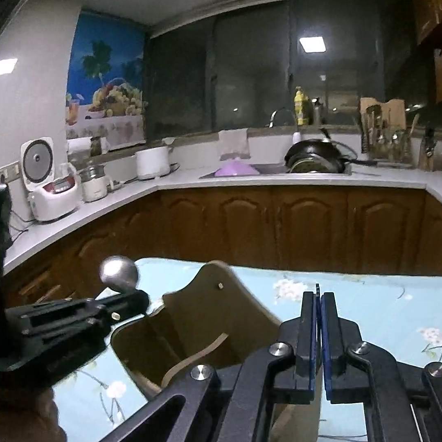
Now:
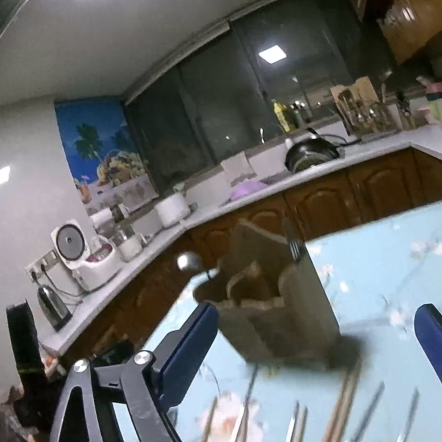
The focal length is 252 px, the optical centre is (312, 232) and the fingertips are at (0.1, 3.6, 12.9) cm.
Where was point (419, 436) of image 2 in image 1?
out of view
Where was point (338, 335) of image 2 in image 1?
out of view
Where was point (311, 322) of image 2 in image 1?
[294, 440]
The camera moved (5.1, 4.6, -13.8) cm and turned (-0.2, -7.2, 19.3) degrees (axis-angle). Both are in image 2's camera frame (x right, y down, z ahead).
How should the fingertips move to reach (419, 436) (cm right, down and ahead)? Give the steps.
Same point in image 1: out of view, so can't triangulate
Depth ≈ 14.9 cm
Right of the camera ≈ 9.3 cm
Down from the camera ≈ 17.6 cm
From the fingertips = (right, down, depth) - fingertips = (9.3, 17.6, 14.9) - (0.1, 3.6, 12.9) = (9.2, 14.0, 2.0) cm
Between the fingers? no
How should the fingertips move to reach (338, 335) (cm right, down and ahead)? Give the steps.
Same point in image 1: out of view, so can't triangulate
Depth ≈ 29.8 cm
Right of the camera ≈ 3.2 cm
Down from the camera ≈ 12.9 cm
From the fingertips = (right, down, depth) - fingertips = (3.2, 12.9, 29.8) - (0.1, 3.6, 12.9) = (3.1, 9.3, 16.9) cm
Between the fingers? no
